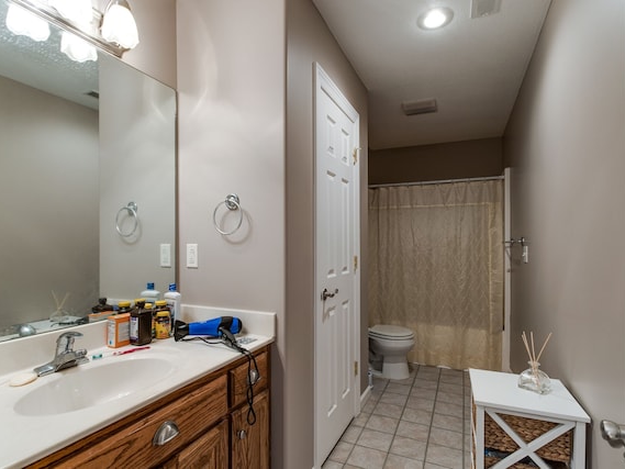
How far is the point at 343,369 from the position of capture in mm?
2139

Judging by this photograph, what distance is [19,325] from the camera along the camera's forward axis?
1.13m

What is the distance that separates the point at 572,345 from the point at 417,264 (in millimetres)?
2205

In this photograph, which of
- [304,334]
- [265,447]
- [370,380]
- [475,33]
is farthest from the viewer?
[370,380]

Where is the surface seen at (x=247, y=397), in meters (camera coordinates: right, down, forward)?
(-0.24, 0.61, 1.27)

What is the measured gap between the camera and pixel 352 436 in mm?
2129

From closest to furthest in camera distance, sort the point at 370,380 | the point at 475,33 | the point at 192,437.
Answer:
the point at 192,437 < the point at 475,33 < the point at 370,380

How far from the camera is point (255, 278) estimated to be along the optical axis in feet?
4.85

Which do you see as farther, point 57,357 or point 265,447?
point 265,447

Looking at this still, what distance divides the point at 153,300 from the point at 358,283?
139cm

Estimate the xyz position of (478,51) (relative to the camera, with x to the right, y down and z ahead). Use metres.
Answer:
(1.05, -1.16, 2.14)

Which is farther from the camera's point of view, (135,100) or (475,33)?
(475,33)

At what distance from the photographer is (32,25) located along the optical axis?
116 cm

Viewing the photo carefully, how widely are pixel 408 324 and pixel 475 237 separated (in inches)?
43.8

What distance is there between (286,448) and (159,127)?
1.58m

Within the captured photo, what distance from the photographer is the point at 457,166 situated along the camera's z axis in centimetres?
390

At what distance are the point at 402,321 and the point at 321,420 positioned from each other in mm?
1988

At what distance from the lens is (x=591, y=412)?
112 centimetres

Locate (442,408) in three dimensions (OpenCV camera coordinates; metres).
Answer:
(0.97, 1.30, 2.52)

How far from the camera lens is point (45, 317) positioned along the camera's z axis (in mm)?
1201

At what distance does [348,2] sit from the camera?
1.73 metres

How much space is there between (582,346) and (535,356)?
0.87m
